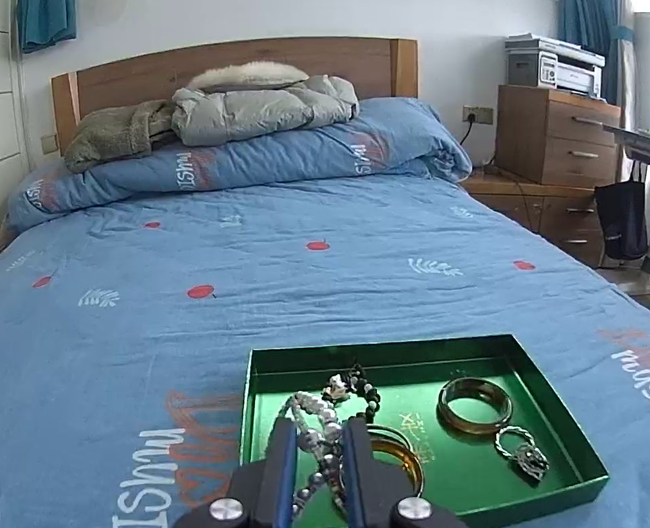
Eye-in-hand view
So how far away from us is the spot at pixel (x=361, y=59) in this picture?
1608 millimetres
How much distance lies between the spot at pixel (x=338, y=85) and the spot at pixel (x=145, y=274), point to point?
1007 millimetres
In this picture, how far from the camera is the spot at pixel (x=452, y=97)?
1794 millimetres
What distance separates the spot at pixel (x=205, y=101) from the camera?
1197 millimetres
Let me know the depth of the spot at pixel (x=408, y=447).
331 millimetres
Of the spot at pixel (x=495, y=455) and the spot at pixel (x=145, y=274), which has the smaller depth?
the spot at pixel (x=495, y=455)
Estimate the real-world distance between the spot at pixel (x=361, y=59) and the spot at pixel (x=495, y=455).
1657 millimetres
Looking at this photo, what's the depth of the spot at pixel (x=338, y=85)?
1371 millimetres
